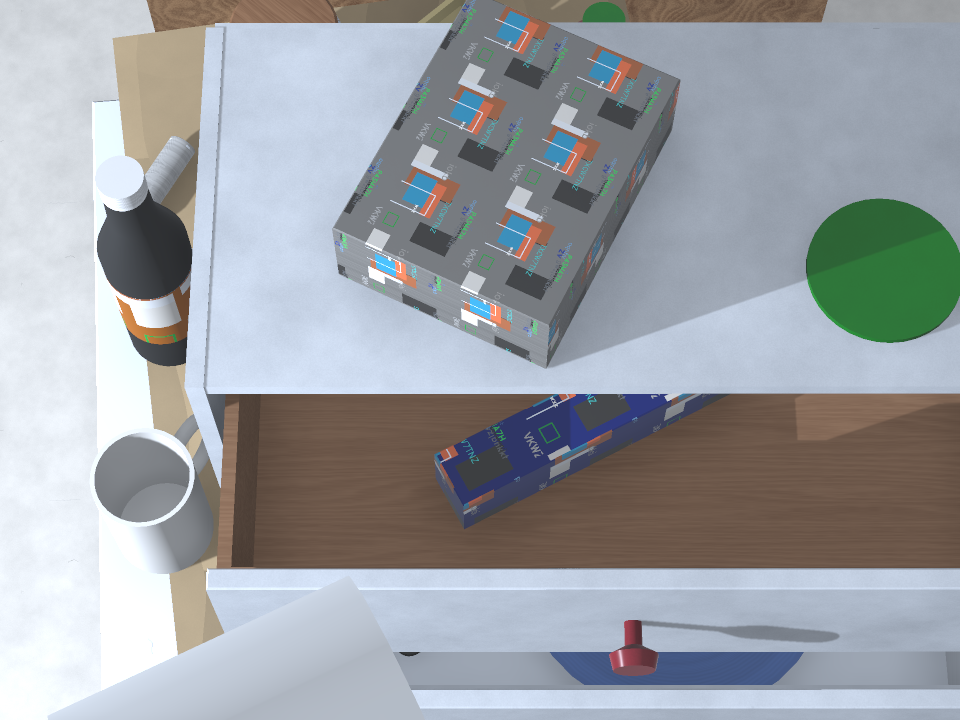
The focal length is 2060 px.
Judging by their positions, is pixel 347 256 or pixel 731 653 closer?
pixel 347 256

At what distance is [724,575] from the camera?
1107 millimetres

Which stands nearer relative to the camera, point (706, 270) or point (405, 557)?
point (706, 270)

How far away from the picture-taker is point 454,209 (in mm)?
1112

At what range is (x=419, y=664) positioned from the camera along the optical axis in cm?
137.0

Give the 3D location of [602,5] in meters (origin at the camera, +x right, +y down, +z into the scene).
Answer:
(0.085, -0.247, 1.434)

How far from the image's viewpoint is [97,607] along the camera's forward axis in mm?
2373

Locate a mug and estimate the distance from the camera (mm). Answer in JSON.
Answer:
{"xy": [149, 492], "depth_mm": 1427}

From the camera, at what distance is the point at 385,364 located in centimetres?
114.1

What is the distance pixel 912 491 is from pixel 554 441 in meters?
0.226

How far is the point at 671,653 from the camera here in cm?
136.8

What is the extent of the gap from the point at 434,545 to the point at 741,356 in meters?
0.233

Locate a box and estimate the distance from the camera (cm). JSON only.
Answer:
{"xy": [550, 446], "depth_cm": 122.7}

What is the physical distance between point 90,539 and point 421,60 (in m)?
1.319

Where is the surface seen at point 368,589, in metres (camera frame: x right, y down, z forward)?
(-0.060, 0.123, 1.105)

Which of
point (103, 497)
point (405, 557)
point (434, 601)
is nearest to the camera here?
point (434, 601)

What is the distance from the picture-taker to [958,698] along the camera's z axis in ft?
4.032

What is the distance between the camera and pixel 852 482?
1.265 meters

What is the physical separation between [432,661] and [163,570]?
7.67 inches
